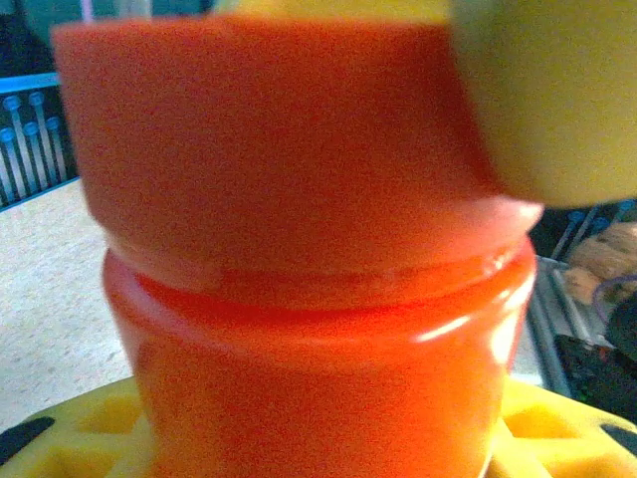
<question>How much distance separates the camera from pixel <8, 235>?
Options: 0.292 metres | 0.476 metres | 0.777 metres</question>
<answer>0.476 metres</answer>
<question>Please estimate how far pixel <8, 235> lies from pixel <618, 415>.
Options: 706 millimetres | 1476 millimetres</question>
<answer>706 millimetres</answer>
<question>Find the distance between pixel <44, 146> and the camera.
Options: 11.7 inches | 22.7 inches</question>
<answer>22.7 inches</answer>
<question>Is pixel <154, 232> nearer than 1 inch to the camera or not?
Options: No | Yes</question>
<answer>No</answer>
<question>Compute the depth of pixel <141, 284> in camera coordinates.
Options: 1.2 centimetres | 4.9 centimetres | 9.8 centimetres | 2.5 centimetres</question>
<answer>4.9 centimetres</answer>
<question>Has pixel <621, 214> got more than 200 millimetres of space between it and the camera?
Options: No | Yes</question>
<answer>Yes</answer>
